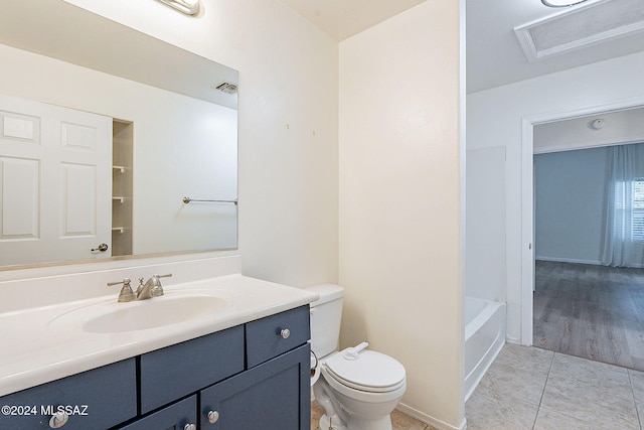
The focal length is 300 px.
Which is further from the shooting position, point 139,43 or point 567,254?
point 567,254

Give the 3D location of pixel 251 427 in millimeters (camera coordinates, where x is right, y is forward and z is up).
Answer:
(-227, 969, -680)

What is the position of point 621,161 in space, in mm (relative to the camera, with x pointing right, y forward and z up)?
(5756, 5820, 1026)

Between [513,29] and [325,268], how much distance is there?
6.76ft

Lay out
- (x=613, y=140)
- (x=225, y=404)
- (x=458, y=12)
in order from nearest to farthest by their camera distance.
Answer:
(x=225, y=404)
(x=458, y=12)
(x=613, y=140)

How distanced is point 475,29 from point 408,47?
652mm

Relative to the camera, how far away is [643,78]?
2.32m

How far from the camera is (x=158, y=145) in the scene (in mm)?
1335

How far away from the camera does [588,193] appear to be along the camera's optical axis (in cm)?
624

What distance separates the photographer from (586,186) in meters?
6.27

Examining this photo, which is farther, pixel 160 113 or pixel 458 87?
pixel 458 87

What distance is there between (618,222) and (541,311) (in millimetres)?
4164

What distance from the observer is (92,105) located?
3.78 feet

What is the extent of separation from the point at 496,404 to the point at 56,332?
88.8 inches

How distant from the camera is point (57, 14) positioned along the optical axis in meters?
1.09

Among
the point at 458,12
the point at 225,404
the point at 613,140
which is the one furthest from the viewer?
the point at 613,140

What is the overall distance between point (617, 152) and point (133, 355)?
8.18 meters

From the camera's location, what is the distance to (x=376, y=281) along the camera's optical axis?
1.96 metres

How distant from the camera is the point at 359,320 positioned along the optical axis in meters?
2.05

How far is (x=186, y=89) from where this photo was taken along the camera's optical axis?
1429mm

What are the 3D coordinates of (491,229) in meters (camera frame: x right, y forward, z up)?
(1.64, 2.92, -0.14)

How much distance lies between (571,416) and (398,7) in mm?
2581

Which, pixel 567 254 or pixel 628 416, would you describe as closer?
pixel 628 416
